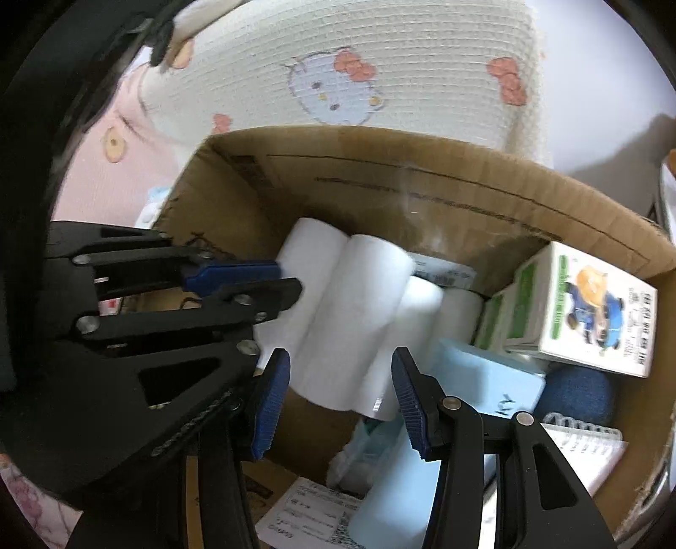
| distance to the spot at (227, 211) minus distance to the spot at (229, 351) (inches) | 4 |
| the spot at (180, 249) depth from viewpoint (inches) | 5 |
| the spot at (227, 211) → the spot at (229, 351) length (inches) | 5 |
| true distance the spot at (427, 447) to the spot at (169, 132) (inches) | 19 |
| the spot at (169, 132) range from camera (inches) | 12 |
